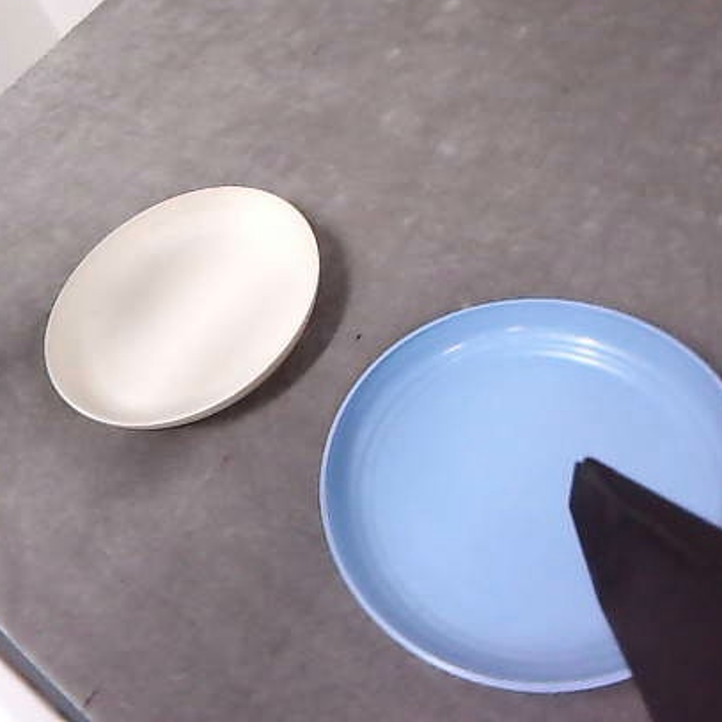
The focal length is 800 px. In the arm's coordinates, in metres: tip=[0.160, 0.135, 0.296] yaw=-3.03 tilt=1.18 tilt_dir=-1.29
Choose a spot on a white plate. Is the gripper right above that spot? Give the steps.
White plate: pixel (183, 307)
Where the gripper would land: below the picture
Gap right in the picture ~ -0.173 m
Gap up in the picture ~ 0.317 m
Picture right, in the arm's axes = (cos(yaw), sin(yaw)) = (cos(-3.03), sin(-3.03)) = (-0.994, -0.111)
Picture up, in the arm's axes = (-sin(yaw), cos(yaw)) = (0.111, -0.994)
Move = gap right * picture right + gap up * picture up = -0.173 * (-0.994, -0.111) + 0.317 * (0.111, -0.994) = (0.207, -0.296) m
New position = tip + move = (0.160, 0.135) + (0.207, -0.296) = (0.367, -0.161) m
Length of the move = sqrt(0.207**2 + (-0.296)**2) = 0.361 m
Lined up (within 0.02 m)? 0.361 >= 0.02, so no
